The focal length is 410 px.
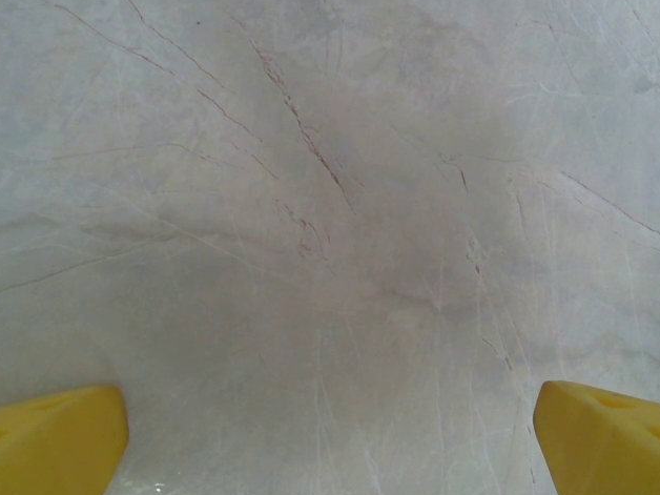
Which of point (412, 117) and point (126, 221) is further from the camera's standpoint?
point (412, 117)

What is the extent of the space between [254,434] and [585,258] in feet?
0.397

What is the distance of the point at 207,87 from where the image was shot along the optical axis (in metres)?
0.098

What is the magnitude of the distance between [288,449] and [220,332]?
0.116ft

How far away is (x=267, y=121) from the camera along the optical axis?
0.103m

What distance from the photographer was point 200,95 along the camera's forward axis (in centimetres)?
9.7

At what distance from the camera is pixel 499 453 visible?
0.421 feet

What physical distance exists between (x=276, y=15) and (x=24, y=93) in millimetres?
60

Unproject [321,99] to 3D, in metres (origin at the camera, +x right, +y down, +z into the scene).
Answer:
(-0.002, -0.039, 0.108)

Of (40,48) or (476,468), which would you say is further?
(476,468)

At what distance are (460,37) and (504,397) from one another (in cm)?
11.1

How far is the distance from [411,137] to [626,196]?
90 millimetres

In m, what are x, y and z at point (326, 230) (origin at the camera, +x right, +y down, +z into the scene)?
(-0.001, -0.004, 0.108)

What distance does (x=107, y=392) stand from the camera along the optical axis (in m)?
0.087

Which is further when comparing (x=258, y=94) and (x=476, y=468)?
(x=476, y=468)

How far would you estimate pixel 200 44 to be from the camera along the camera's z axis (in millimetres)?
97

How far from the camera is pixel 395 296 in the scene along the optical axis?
0.115 metres

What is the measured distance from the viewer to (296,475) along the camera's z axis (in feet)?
0.346

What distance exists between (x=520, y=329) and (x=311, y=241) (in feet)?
0.246

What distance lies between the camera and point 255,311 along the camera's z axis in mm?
102

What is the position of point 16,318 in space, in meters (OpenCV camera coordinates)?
(-0.066, 0.015, 0.085)
